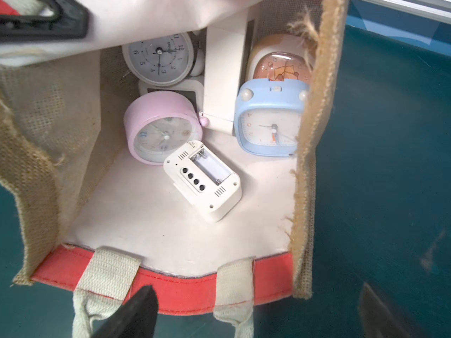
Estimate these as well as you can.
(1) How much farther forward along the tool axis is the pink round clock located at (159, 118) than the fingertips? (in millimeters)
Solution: Approx. 189 millimeters.
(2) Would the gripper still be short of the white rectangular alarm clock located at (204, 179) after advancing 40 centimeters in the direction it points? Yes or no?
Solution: no
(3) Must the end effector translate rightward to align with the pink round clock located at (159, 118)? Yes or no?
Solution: no
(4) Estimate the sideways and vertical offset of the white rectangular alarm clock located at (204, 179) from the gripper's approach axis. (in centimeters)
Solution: Move the gripper 5.4 centimeters to the left and 3.1 centimeters down.
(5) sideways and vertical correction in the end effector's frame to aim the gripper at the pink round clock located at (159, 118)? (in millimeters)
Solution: To line the gripper up with the pink round clock located at (159, 118) in its own frame, it should move 102 millimeters to the left and 23 millimeters up.
